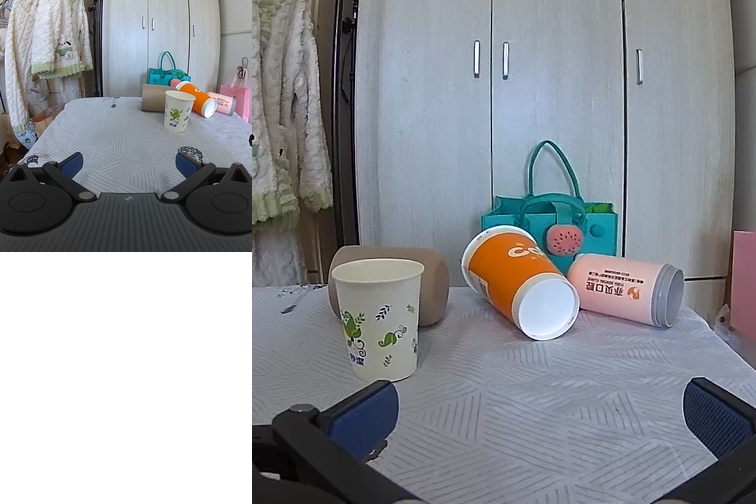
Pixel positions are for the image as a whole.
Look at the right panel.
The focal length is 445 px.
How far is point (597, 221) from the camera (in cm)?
94.8
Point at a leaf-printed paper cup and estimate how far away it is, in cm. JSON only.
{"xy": [379, 319], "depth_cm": 29.0}
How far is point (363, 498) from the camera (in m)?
0.06
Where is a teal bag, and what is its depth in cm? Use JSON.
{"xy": [554, 220], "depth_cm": 94.5}
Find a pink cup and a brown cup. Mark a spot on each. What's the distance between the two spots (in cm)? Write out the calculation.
Pink cup: at (622, 289), depth ≈ 42.0 cm
Brown cup: at (433, 292), depth ≈ 39.7 cm
Difference across the image ≈ 17.6 cm
Depth difference = 42.0 - 39.7 = 2.3 cm
Straight-line distance = sqrt(difference across the image^2 + depth difference^2) = sqrt(17.6^2 + 2.3^2) = 17.7 cm
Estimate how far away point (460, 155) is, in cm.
107.5
